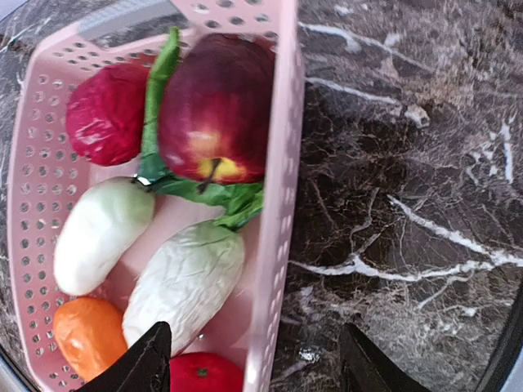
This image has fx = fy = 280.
Sideways direction for the red fruit at (x=106, y=106) to reach alignment with the gripper, in image terms: right.
The answer for where the white oblong vegetable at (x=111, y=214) is vertically in the image relative to the red fruit at (x=106, y=106) is down.
Between the orange fruit at (x=90, y=338) and the pink basket at (x=50, y=179), the one closer to the gripper's fingertips is the orange fruit.
Centring the white oblong vegetable horizontally in the photo means moving it to the right.
